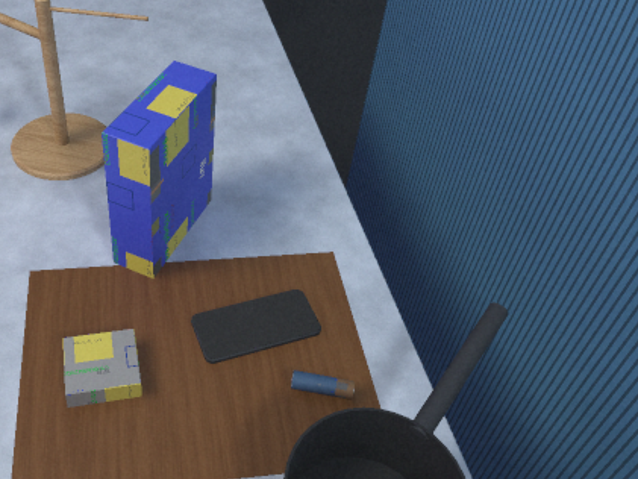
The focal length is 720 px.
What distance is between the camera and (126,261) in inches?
35.76

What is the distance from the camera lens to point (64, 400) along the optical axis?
2.554 feet

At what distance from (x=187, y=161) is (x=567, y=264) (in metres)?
0.584

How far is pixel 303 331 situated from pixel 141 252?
22.2 cm

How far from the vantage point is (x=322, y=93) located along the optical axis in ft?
8.862

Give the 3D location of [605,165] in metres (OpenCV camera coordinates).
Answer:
(0.378, -0.099, 0.996)

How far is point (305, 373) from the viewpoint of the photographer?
2.709 feet

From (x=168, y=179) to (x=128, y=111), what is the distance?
94 mm

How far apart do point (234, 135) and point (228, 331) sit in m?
0.386

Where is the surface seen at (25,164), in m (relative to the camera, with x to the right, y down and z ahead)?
(-0.423, -0.108, 1.005)

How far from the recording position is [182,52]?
1280 millimetres

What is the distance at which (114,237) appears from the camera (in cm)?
88.4

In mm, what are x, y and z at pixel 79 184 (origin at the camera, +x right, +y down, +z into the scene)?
(-344, -79, 1013)

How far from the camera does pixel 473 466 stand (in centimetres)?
146.2

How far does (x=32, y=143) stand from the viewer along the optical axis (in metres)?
1.038

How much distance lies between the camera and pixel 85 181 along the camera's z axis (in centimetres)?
101.9
